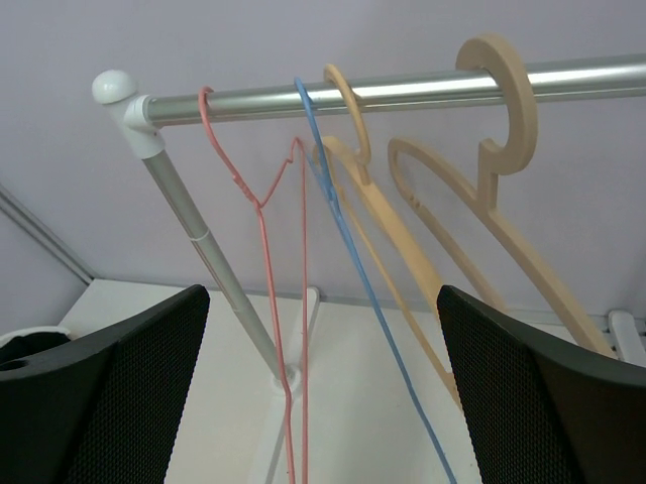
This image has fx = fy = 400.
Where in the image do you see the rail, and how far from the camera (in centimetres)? x=404, y=91, 22 cm
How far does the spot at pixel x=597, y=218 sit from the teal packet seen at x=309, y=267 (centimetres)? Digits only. Not in this picture
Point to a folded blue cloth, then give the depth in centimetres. Folded blue cloth not found
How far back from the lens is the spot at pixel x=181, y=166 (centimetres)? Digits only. 62
